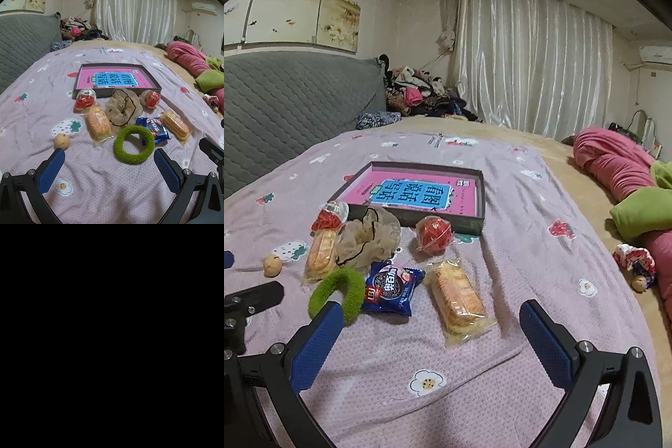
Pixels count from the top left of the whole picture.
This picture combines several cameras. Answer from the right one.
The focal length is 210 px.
the red wrapped ball near (433, 232) how wide
Give it in metres. A rough figure will do. -> 0.05 metres
Which of the two, the bed near (504, 362) or the red wrapped ball near (433, 232), is further from the camera? -> the red wrapped ball
If I'm looking through this camera, how far away is the blue cookie packet near (391, 287) (metres)? A rough figure will do. -> 0.23 metres
At what distance from the camera does the cracker pack near (459, 298) appear (metres)? A rough figure will do. -> 0.22 metres
Report the point-to-point distance between the cracker pack near (459, 298) and the red wrapped ball near (433, 232). Give it in metres. A rough figure will do. -> 0.10 metres
